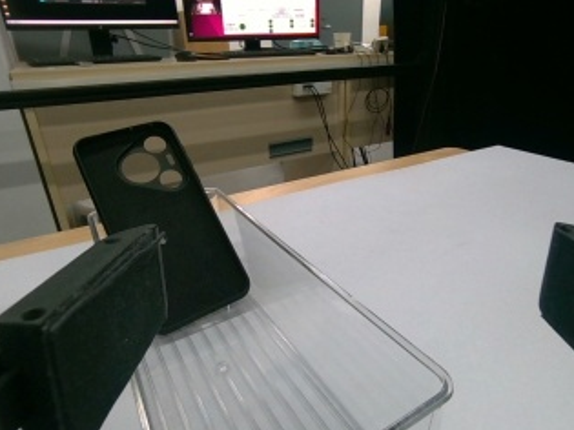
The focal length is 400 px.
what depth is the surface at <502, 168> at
0.580 m
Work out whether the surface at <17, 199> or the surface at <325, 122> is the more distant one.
the surface at <325, 122>
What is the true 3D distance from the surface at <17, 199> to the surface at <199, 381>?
1.313 m
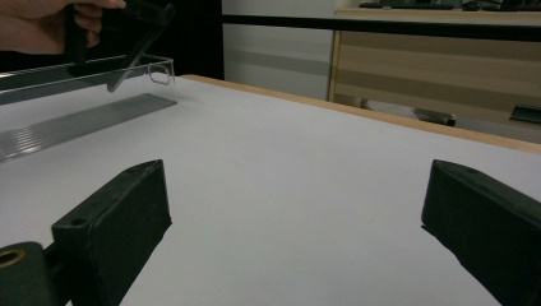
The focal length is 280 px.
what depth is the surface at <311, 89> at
1.599 m
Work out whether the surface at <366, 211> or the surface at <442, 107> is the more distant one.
the surface at <442, 107>
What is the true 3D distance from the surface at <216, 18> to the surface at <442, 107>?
1.182 m
